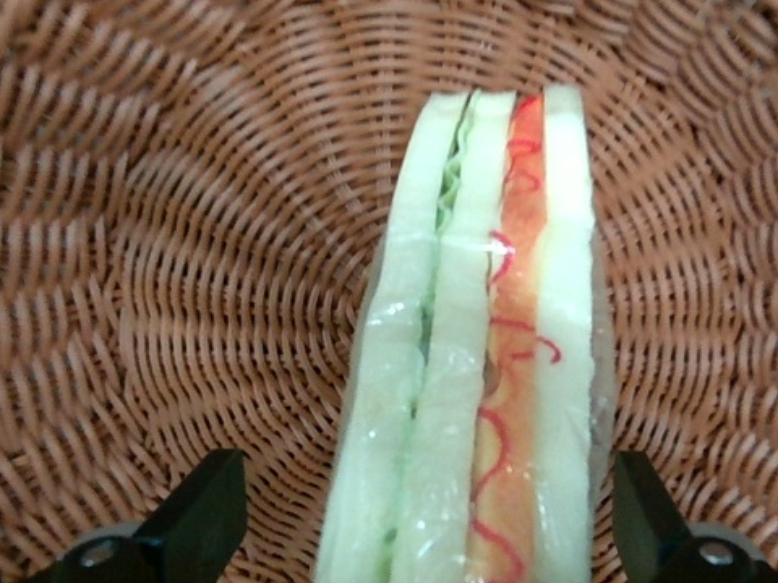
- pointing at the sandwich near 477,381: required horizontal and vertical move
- right 1.1 cm, up 3.4 cm
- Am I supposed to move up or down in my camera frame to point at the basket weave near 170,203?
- up
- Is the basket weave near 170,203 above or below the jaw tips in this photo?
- above
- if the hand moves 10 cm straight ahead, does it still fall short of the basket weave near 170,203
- no
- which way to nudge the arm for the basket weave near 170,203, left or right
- left
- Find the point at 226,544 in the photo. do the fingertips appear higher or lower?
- higher
